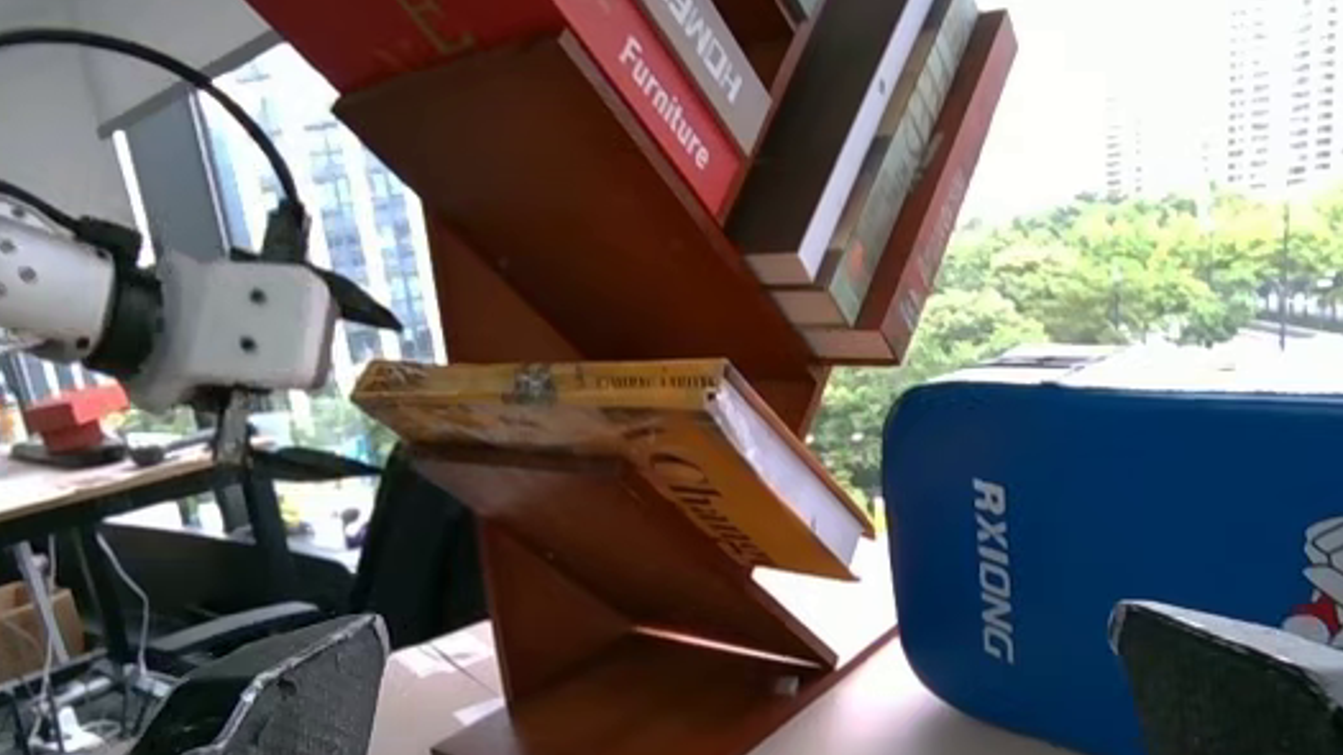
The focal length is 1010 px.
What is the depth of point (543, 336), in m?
0.56
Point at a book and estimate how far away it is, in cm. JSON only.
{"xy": [589, 403], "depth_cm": 36.2}
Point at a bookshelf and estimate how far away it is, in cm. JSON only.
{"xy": [610, 689], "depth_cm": 55.3}
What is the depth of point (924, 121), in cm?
46.5
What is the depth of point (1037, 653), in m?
0.42
